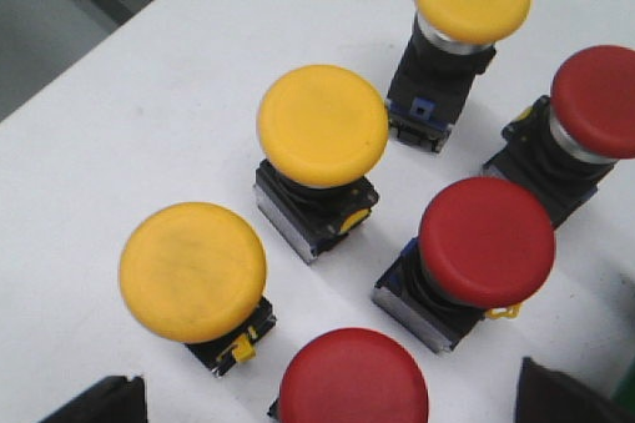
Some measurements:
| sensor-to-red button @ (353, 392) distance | 15.3 centimetres |
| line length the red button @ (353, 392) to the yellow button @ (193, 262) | 5.3 centimetres |
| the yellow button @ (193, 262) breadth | 3.7 centimetres |
